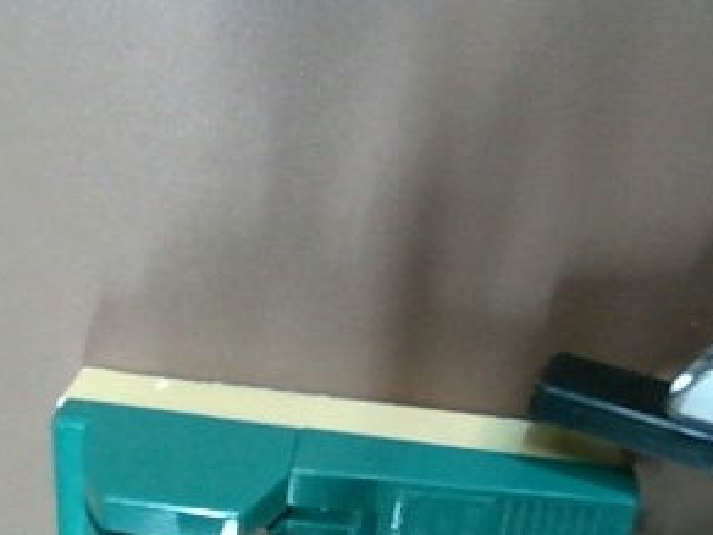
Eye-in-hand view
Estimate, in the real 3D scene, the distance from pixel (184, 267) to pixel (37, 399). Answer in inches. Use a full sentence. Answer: The actual distance between pixel (184, 267) and pixel (37, 399) is close to 1.9 inches.
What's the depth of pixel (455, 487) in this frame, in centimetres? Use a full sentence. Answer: Looking through the camera, pixel (455, 487) is about 17.7 centimetres away.
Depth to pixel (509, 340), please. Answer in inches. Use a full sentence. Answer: Measured from the camera, pixel (509, 340) is 7.8 inches away.
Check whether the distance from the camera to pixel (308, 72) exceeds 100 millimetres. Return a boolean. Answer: true
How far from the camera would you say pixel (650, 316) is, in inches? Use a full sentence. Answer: The camera is separated from pixel (650, 316) by 7.7 inches.
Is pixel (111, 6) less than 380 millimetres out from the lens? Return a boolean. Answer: true
